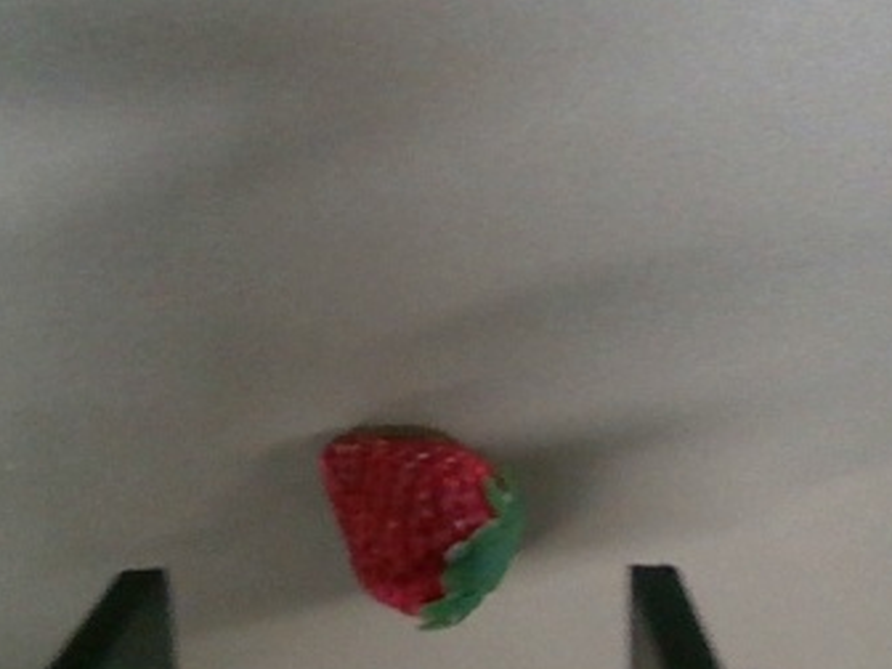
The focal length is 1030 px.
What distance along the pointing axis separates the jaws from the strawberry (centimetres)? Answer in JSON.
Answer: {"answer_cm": 0.7}
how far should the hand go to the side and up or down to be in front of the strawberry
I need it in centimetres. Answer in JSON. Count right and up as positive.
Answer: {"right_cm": 0.4, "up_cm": 1.2}
